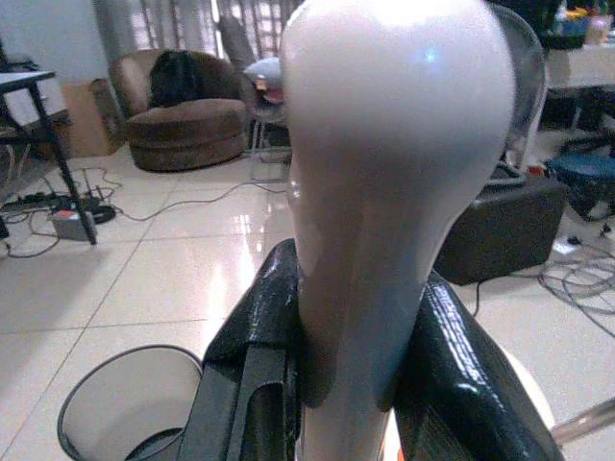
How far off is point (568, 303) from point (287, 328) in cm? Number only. 135.7
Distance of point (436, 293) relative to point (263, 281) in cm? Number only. 3.1
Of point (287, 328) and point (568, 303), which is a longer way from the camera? point (568, 303)
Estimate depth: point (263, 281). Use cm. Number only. 7.1
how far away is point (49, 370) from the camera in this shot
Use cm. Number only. 100.3
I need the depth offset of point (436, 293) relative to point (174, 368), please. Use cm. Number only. -67.5
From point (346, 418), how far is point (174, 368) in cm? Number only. 75.6
